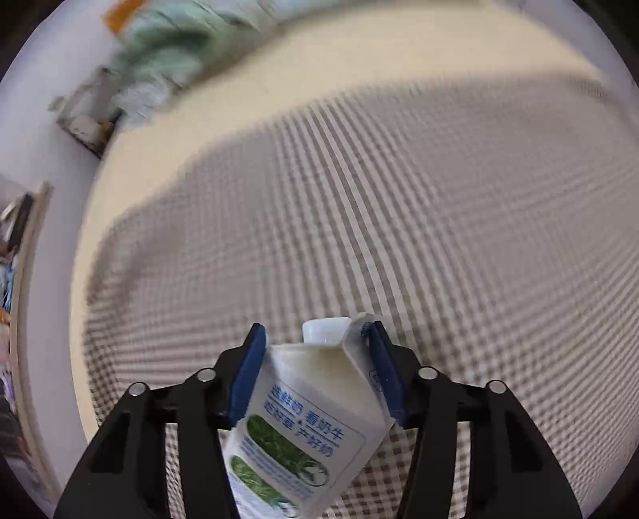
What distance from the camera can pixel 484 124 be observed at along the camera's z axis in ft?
0.68

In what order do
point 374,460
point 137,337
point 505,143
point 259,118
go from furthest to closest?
point 259,118 → point 137,337 → point 505,143 → point 374,460

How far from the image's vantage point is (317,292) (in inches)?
8.00

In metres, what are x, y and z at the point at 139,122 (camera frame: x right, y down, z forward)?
(-0.507, -0.410, 0.470)

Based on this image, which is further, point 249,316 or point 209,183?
point 209,183

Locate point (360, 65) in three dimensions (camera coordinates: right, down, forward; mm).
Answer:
(70, -332, 301)

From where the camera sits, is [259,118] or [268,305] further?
[259,118]

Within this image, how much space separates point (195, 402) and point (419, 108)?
13.29 inches

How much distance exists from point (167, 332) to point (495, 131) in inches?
17.63

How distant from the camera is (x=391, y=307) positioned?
184mm

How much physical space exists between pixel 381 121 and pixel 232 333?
0.28 m

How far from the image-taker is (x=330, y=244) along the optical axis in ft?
0.70

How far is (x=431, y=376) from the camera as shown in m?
0.07

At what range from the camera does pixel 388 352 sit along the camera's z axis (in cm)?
9.3

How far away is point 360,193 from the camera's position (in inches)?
8.72

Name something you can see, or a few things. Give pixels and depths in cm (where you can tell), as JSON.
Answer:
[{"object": "white milk carton", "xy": [304, 423]}, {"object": "brown-and-white checked bedspread", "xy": [399, 208], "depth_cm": 20.7}]

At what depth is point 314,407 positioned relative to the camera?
0.10m

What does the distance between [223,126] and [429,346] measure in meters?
0.41
